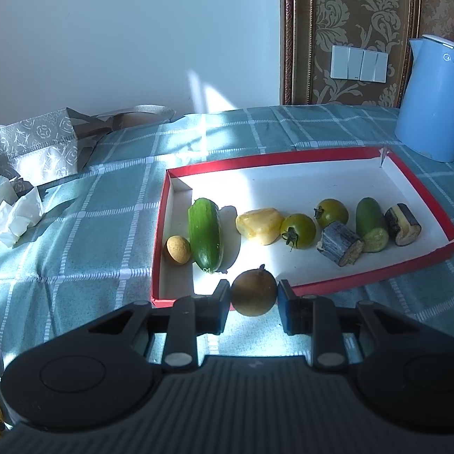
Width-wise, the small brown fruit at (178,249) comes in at 1.0 inches.
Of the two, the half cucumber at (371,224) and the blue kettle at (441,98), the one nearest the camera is the half cucumber.
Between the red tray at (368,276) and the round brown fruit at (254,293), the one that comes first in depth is the round brown fruit.
